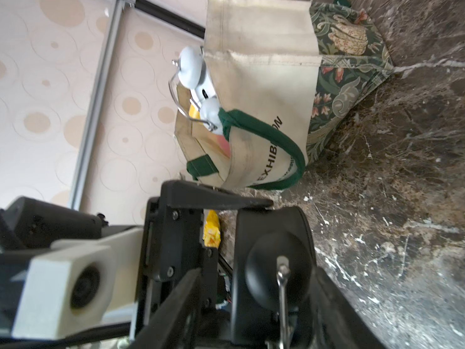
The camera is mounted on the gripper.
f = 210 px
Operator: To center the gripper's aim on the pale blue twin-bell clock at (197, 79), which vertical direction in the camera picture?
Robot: Up
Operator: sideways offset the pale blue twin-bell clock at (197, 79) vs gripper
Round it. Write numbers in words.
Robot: Left by seven centimetres
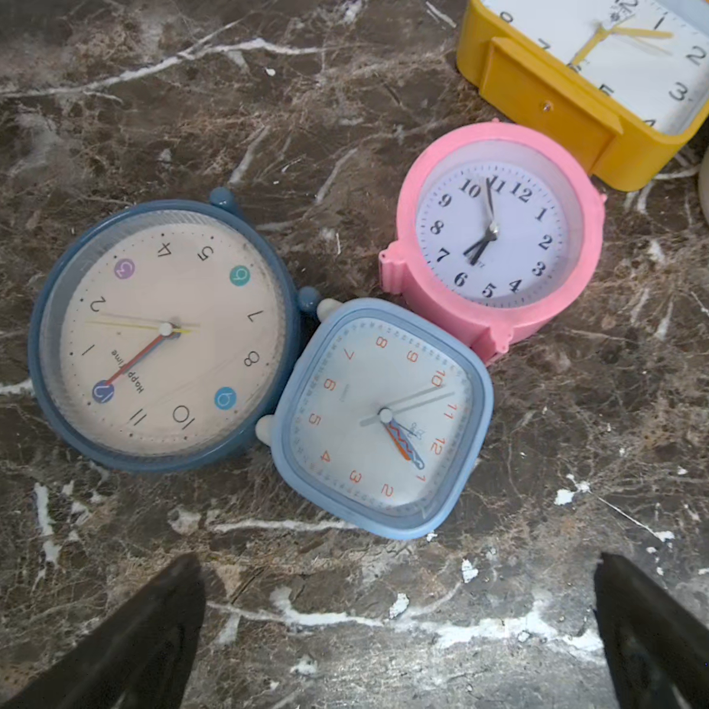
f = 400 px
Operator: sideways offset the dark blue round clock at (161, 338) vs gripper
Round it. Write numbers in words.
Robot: Left by eleven centimetres
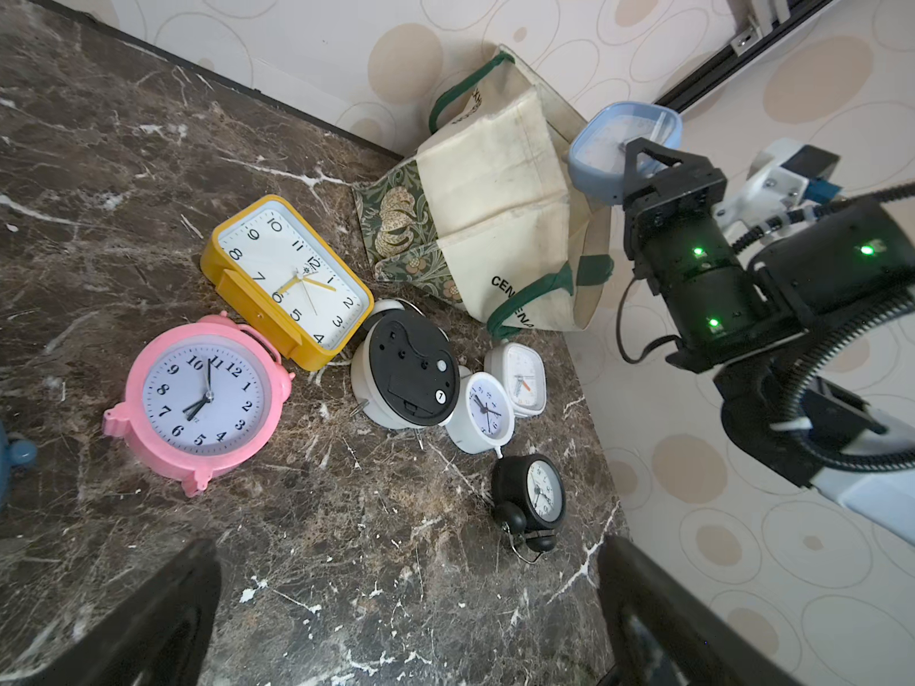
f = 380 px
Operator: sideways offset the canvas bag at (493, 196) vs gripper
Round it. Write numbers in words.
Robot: Right by ten centimetres
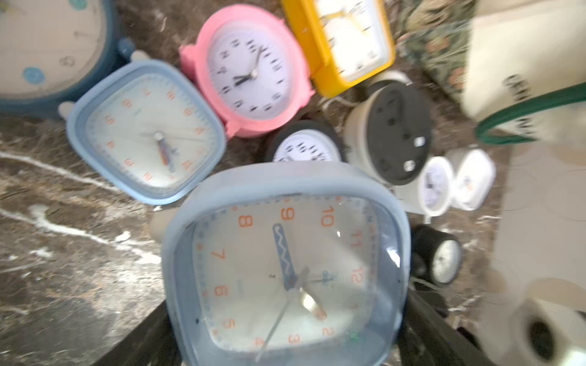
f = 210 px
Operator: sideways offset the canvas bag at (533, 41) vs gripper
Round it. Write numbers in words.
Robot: Right by twenty-eight centimetres
